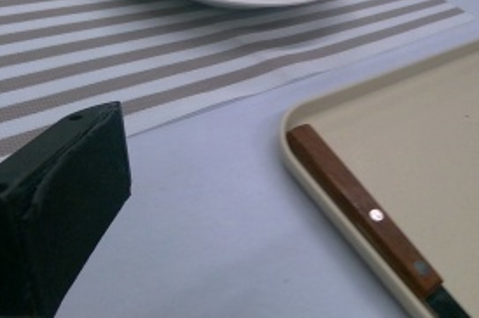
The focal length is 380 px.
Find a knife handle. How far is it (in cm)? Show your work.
Pixel: (354, 201)
Opposite edges: (293, 129), (431, 291)
Apparent size = sqrt((431 - 293)**2 + (291 - 129)**2) = 213 px
Physical size ~ 9.6 cm
Distance from the camera = focal length * physical size / apparent size = 380 * 9.6 / 213 = 17.1 cm
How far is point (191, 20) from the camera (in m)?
0.289
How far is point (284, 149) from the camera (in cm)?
19.2
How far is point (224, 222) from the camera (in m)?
0.172
